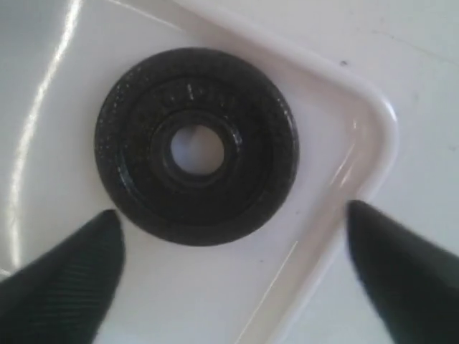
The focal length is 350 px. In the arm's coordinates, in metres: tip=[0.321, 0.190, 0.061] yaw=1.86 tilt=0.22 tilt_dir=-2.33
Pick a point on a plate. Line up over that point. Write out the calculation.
Plate: pixel (251, 107)
Going straight down, the gripper lands at: (235, 211)
Error right in the image: about 0.006 m
Error up in the image: about 0.047 m
Image right, in the arm's axes = (cos(yaw), sin(yaw)) = (cos(1.86), sin(1.86)) = (-0.285, 0.958)
Image up, in the arm's axes = (-sin(yaw), cos(yaw)) = (-0.958, -0.285)
Move = error right * image right + error up * image up = 0.006 * (-0.285, 0.958) + 0.047 * (-0.958, -0.285) = (-0.047, -0.008) m
Goal = tip + move = (0.321, 0.190) + (-0.047, -0.008) = (0.274, 0.182) m
Length of the move = sqrt((-0.047)^2 + (-0.008)^2) = 0.048 m
Lined up already (within 0.02 m)? 0.048 >= 0.02, so no
